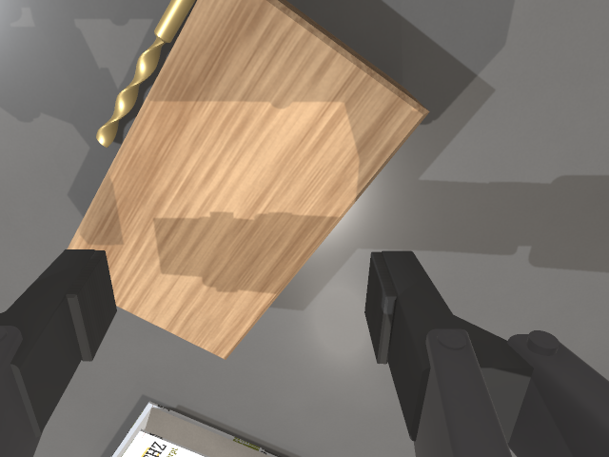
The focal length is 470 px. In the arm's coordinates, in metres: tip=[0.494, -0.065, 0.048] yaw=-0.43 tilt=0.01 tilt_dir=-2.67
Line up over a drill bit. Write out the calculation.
Drill bit: pixel (145, 67)
Going straight down, the gripper lands at: (244, 243)
Error right in the image ≈ -0.029 m
Error up in the image ≈ 0.042 m
Image right, in the arm's axes = (cos(yaw), sin(yaw)) = (cos(-0.43), sin(-0.43)) = (0.909, -0.417)
Image up, in the arm's axes = (-sin(yaw), cos(yaw)) = (0.417, 0.909)
Move = error right × image right + error up × image up = -0.029 × (0.909, -0.417) + 0.042 × (0.417, 0.909) = (-0.009, 0.050) m
New position = tip + move = (0.494, -0.065) + (-0.009, 0.050) = (0.485, -0.015) m
Length of the move = √((-0.009)² + 0.050²) = 0.051 m
Already lined up (within 0.02 m)? 0.051 ≥ 0.02, so no
